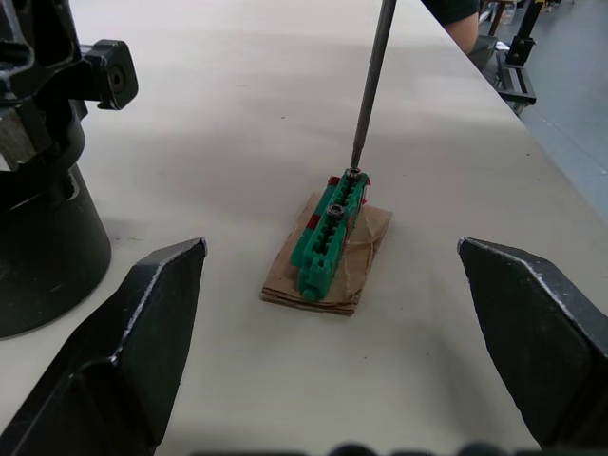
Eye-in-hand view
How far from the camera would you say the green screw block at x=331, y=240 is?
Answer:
~10.7 cm
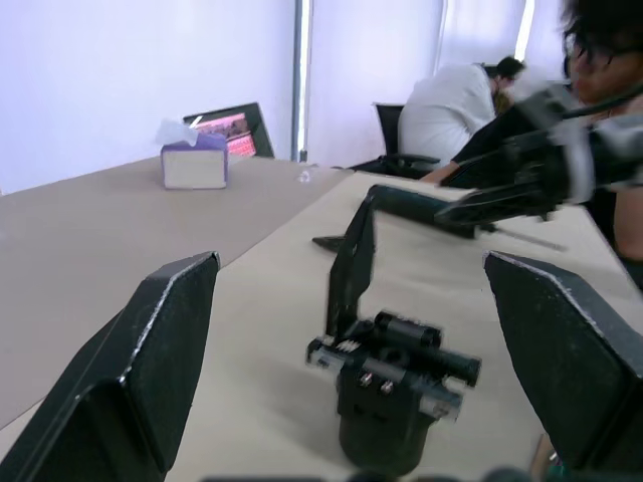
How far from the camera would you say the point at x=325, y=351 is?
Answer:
~20.1 cm
